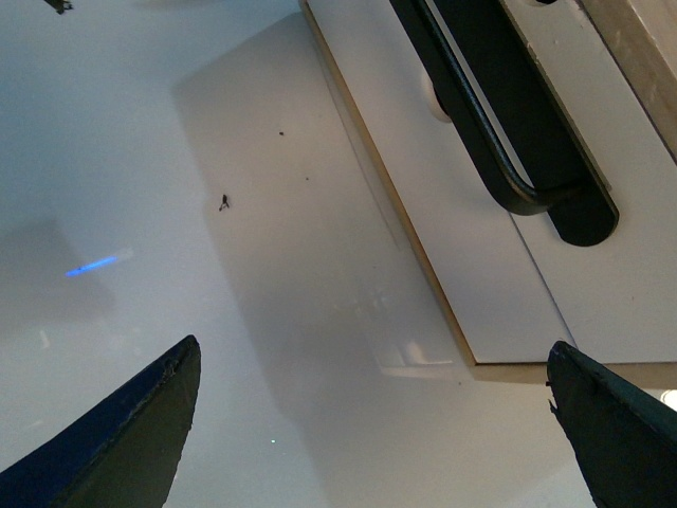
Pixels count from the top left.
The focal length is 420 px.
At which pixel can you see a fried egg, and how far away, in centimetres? I'd need a view that shows the fried egg, and this one doesn't.
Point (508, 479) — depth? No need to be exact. I'd say 31 cm.
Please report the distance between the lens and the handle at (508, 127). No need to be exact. It's 17 cm away.
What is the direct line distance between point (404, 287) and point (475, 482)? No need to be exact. Roughly 15 cm in a straight line.
